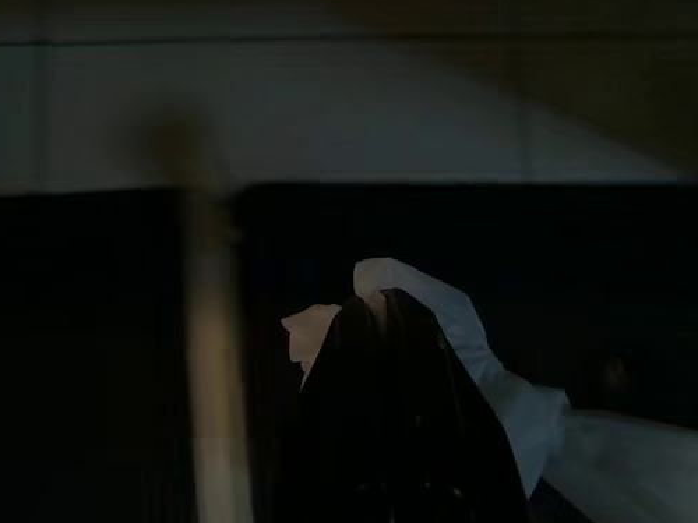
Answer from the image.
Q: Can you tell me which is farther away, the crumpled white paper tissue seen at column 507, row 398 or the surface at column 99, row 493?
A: The surface at column 99, row 493
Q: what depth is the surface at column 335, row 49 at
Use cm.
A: About 71.1 centimetres
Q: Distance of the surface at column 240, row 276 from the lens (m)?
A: About 0.651 metres
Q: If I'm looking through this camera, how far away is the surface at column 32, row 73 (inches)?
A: About 27.5 inches
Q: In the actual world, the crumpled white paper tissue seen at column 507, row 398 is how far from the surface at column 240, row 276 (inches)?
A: About 22.0 inches
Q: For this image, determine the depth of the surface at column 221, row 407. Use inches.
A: About 25.6 inches
